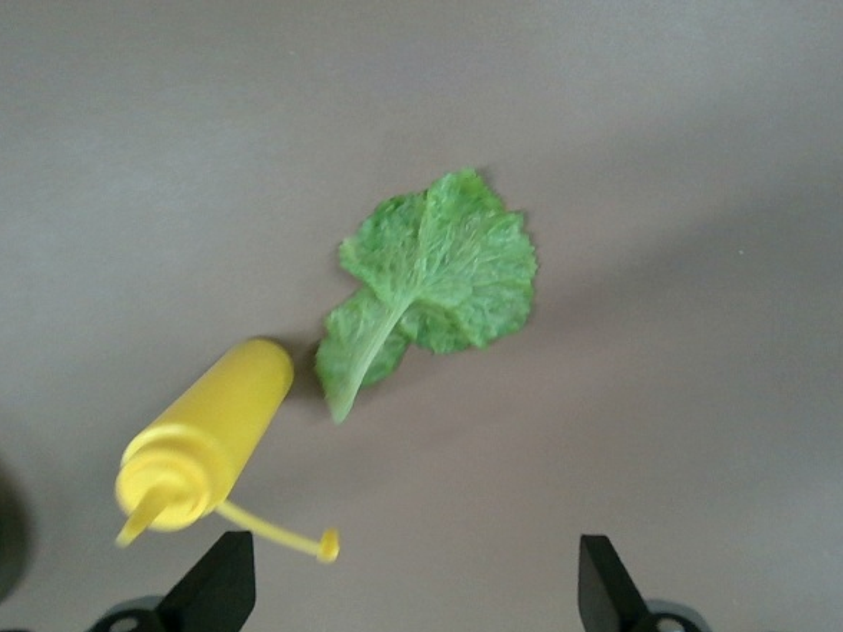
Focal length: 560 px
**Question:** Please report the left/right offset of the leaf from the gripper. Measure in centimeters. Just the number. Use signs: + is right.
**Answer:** +0.4

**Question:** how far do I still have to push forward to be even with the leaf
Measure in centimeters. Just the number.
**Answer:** 19.1

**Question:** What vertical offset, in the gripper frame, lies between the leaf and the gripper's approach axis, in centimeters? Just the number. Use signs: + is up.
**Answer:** +9.1

